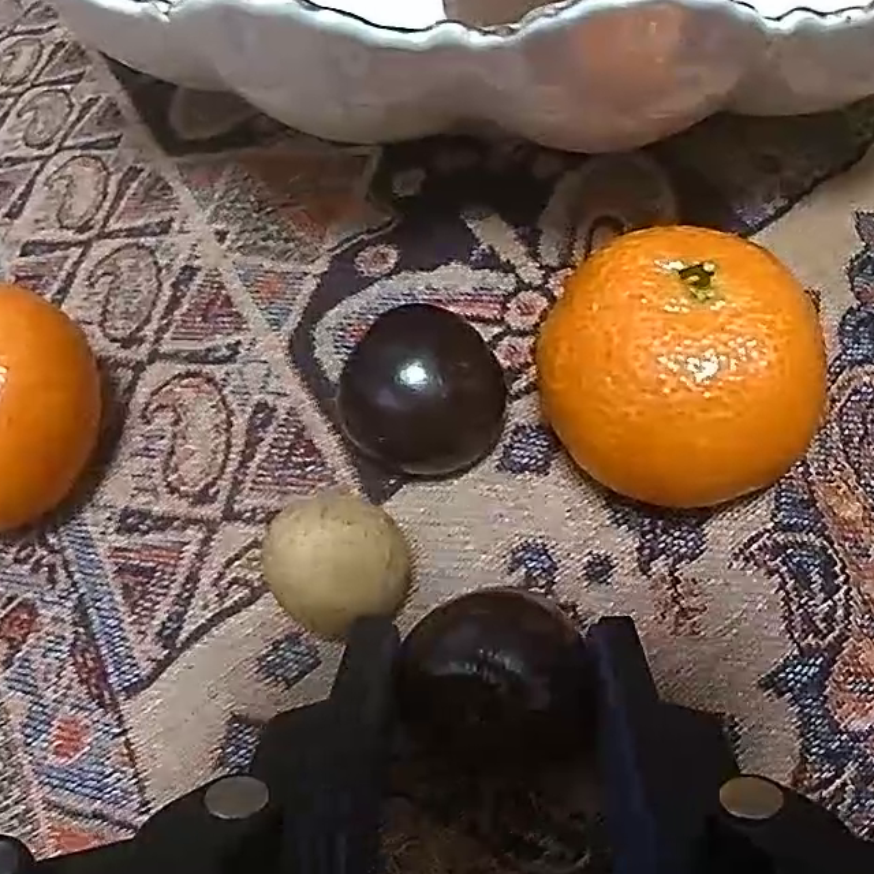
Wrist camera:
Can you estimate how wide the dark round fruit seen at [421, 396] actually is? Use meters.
Roughly 0.028m.
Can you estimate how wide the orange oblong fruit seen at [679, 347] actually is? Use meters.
Roughly 0.045m.
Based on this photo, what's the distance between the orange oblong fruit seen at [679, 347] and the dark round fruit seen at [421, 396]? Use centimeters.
Approximately 4.2cm.
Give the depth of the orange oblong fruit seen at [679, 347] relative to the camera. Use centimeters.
It's about 11.8cm away.
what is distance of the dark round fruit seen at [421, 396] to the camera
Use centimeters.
Roughly 13.4cm.
